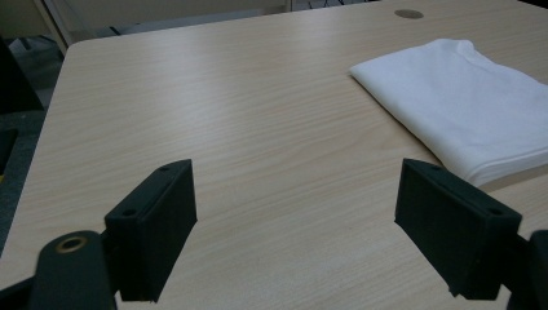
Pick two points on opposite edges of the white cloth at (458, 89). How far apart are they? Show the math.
Physical size ≈ 17.0 cm
Opposite edges: (414, 47), (538, 166)
Apparent size = √((538 − 414)² + (166 − 47)²) = 172 px
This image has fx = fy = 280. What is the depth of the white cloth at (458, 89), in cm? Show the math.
Distance = focal length × physical size / apparent size = 280 × 17.0 / 172 = 27.7 cm
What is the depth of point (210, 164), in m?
0.233
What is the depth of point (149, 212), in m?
0.068
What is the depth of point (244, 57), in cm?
37.2
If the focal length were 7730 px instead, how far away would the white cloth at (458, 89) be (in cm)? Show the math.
Distance = focal length × physical size / apparent size = 7730 × 17.0 / 172 = 764.0 cm
